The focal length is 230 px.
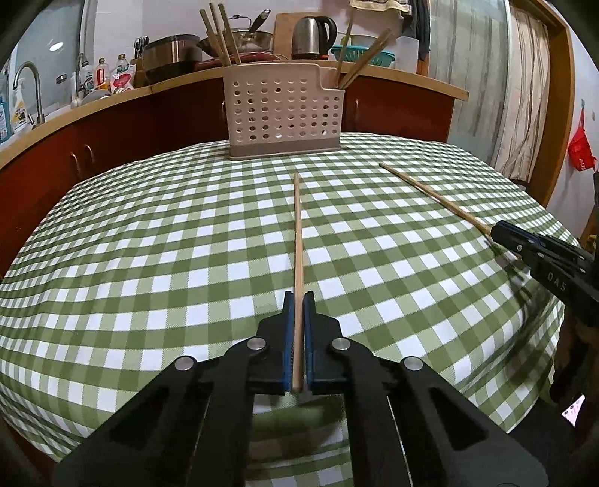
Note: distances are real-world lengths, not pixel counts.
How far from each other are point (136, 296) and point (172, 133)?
848 mm

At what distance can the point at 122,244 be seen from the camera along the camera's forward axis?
173 millimetres

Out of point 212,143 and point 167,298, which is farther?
point 212,143

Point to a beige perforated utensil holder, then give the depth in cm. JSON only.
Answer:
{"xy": [283, 113], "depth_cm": 29.6}

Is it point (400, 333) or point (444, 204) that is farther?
point (444, 204)

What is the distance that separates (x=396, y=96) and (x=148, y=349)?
0.794 meters

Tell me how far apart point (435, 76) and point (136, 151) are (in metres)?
1.690

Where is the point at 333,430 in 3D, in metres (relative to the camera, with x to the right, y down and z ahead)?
(0.015, 0.086, 0.079)

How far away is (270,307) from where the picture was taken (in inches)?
5.26

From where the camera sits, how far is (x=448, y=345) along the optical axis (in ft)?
0.349

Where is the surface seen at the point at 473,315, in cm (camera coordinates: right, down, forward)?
(11.9, 5.1, 12.0)

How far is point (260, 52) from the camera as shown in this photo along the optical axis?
2.206 feet

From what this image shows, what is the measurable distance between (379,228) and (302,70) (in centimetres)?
24.7

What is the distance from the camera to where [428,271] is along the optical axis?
0.510 feet

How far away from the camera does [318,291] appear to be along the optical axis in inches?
5.65

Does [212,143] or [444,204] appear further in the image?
[212,143]

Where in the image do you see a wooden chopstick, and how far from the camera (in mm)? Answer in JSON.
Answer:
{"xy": [298, 240], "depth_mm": 175}

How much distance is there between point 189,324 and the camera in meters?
0.120

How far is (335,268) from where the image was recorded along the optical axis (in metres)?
0.158
